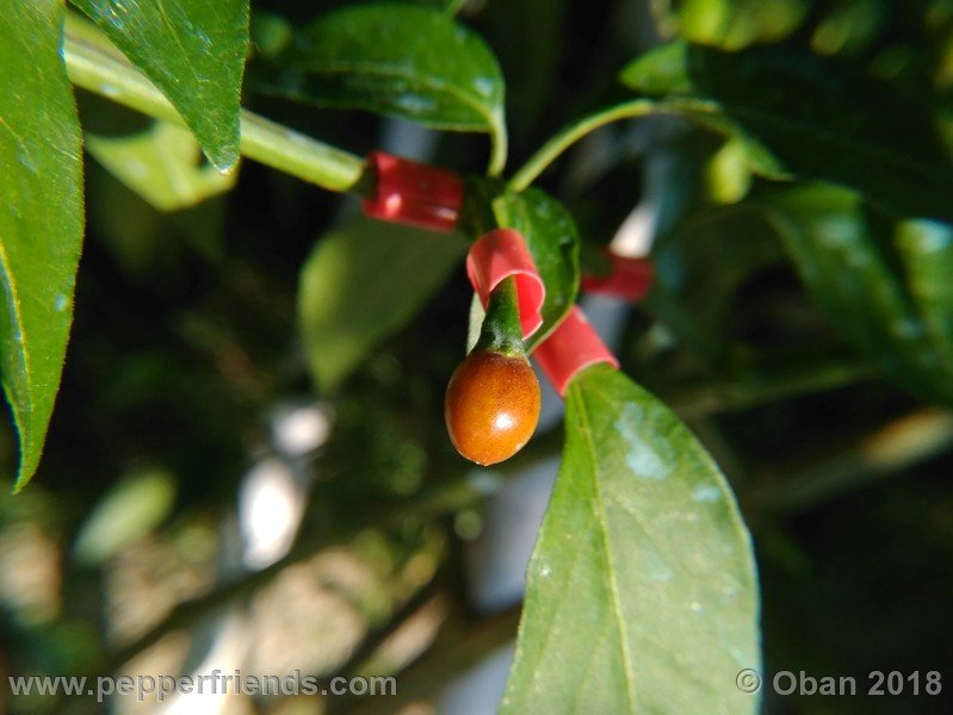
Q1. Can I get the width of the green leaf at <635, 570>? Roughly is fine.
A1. 19 millimetres.

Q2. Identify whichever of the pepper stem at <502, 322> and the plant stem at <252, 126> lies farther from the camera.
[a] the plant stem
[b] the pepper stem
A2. a

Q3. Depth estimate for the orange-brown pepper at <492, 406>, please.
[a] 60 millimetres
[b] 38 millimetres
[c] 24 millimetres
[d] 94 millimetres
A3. d

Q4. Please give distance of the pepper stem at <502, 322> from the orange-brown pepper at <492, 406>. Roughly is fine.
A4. 7 millimetres.

